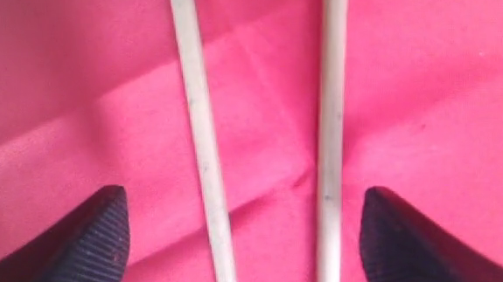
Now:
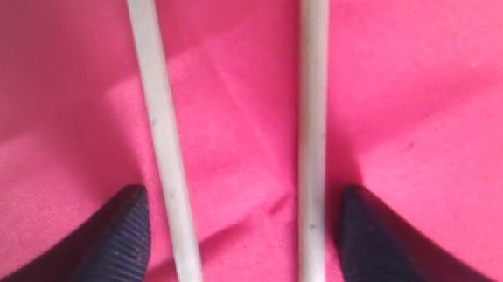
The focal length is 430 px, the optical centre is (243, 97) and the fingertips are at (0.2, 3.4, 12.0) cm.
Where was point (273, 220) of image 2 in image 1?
[295, 193]
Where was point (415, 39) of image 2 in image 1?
[427, 30]
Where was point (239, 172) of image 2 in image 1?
[265, 148]
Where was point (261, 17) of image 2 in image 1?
[288, 7]
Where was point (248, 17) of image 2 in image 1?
[277, 7]
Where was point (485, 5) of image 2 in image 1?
[493, 0]
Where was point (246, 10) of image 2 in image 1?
[274, 0]
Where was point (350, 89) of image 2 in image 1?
[367, 74]
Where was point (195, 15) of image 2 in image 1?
[229, 5]
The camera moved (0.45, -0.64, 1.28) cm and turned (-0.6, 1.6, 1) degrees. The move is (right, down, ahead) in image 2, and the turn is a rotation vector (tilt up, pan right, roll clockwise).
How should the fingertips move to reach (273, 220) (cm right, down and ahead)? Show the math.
Match in image 1: (295, 193)
Lens distortion: small
Without the rotation = (295, 193) rotated by (0.6, -1.6, -1) degrees = (284, 187)
Parallax in y = 187 − 220 = -33 px
Pixels from centre = 187 − 97 = 90 px
Depth = (focal length × move down − pixels from centre × move ahead) / parallax = (430 × (-0.64) − 90 × 1.28) / (-33) = (-275.2 − 115.2) / (-33) = -390.4 / (-33) = 11.8 cm
Right of the camera = (x − centre x) × depth / focal length = (273 − 243) × 11.8 / 430 = 0.8 cm
Down from the camera = (y − centre y) × depth / focal length = (220 − 97) × 11.8 / 430 = 3.4 cm
Offset = (right, down, depth) − fingertips = (0.8, 3.4, 11.8) − (0.2, 3.4, 12.0) = (0.6, 0.0, -0.2) cm
Between the fingers? yes
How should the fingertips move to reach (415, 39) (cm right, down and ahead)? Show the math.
Match in image 1: (427, 30)
Lens distortion: small
Without the rotation = (427, 30) rotated by (0.6, -1.6, -1) degrees = (412, 23)
Parallax in y = 23 − 39 = -16 px
Pixels from centre = 23 − 97 = -74 px
Depth = (focal length × move down − pixels from centre × move ahead) / parallax = (430 × (-0.64) − (-74) × 1.28) / (-16) = (-275.2 − (-94.72)) / (-16) = -180.48 / (-16) = 11.3 cm
Right of the camera = (x − centre x) × depth / focal length = (415 − 243) × 11.3 / 430 = 4.5 cm
Down from the camera = (y − centre y) × depth / focal length = (39 − 97) × 11.3 / 430 = -1.5 cm
Offset = (right, down, depth) − fingertips = (4.5, -1.5, 11.3) − (0.2, 3.4, 12.0) = (4.3, -4.9, -0.7) cm
Between the fingers? no
